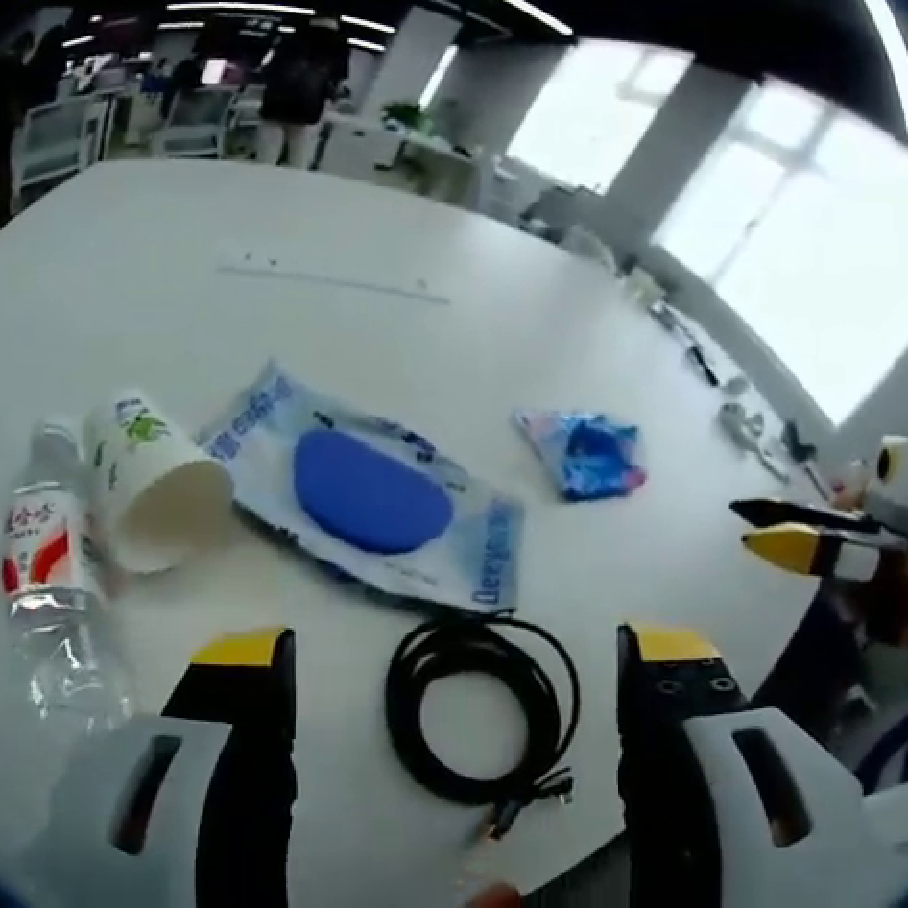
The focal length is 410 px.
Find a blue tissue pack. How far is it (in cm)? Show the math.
Position in the image: (582, 454)
Edges: (579, 413), (579, 500)
Size in the image = 500 - 413 = 87 px
Physical size ≈ 7.9 cm
Depth = focal length · physical size / size in the image = 410 · 7.9 / 87 = 37.2 cm
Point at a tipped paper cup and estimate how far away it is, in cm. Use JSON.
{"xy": [158, 482], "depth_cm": 14.6}
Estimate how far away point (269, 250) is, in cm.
43.0
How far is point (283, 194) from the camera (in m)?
0.587
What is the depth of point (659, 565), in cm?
34.4
